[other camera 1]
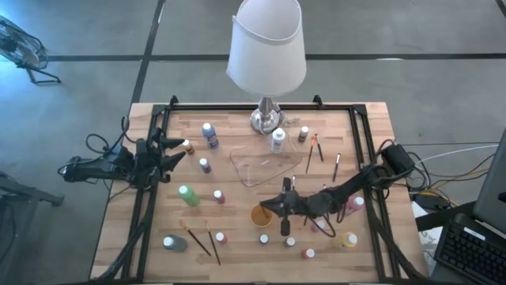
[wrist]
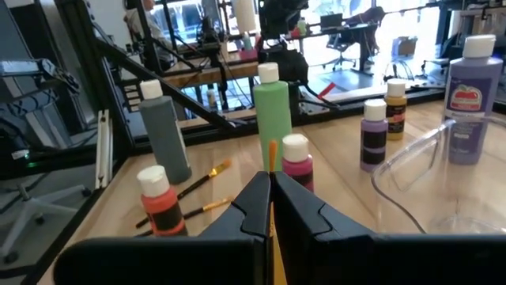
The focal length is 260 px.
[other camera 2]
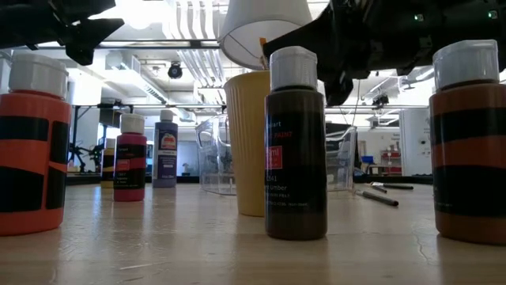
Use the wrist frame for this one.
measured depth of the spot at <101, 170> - 45 cm
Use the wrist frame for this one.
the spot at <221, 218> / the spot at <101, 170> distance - 47 cm
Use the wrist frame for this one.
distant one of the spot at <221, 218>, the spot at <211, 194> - the spot at <211, 194>
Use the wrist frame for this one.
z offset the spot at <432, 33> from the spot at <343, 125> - 298 cm
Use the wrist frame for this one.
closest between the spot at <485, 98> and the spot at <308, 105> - the spot at <485, 98>
